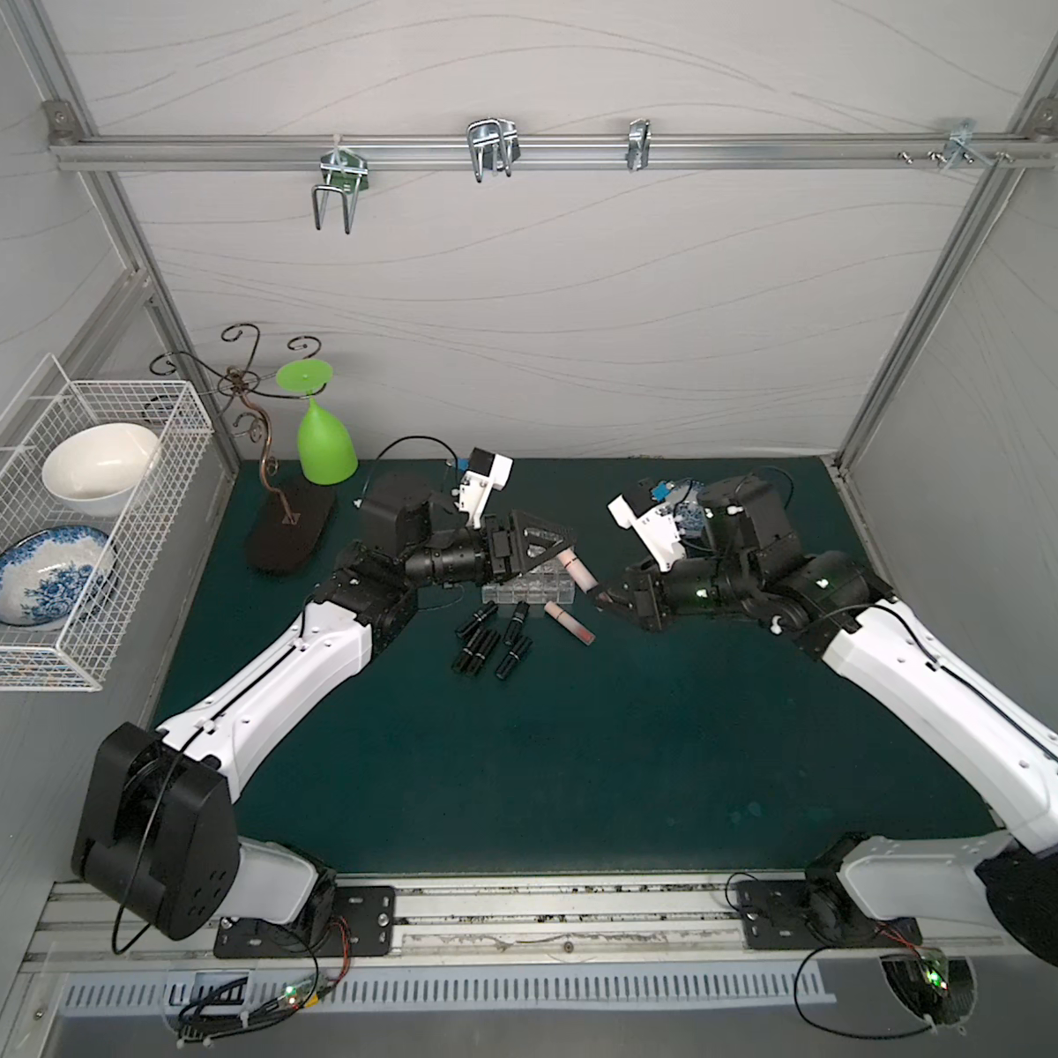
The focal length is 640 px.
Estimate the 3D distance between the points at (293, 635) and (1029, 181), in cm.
107.3
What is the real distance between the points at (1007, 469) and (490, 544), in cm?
73.2
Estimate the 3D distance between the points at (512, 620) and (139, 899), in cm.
63.4
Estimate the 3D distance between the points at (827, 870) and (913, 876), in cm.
11.4
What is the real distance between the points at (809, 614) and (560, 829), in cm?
48.3
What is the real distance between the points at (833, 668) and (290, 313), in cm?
90.7
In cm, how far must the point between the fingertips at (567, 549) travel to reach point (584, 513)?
6.4
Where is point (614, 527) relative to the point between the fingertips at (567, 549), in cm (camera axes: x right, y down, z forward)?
4.6, -2.5, -4.7
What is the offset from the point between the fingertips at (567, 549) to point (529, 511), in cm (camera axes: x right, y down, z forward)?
-4.3, -4.2, -5.2
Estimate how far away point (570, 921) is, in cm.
76.3
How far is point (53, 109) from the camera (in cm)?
77.2
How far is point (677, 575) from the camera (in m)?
0.637
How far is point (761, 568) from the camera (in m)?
0.558
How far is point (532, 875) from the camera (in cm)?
78.3
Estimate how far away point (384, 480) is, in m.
0.620
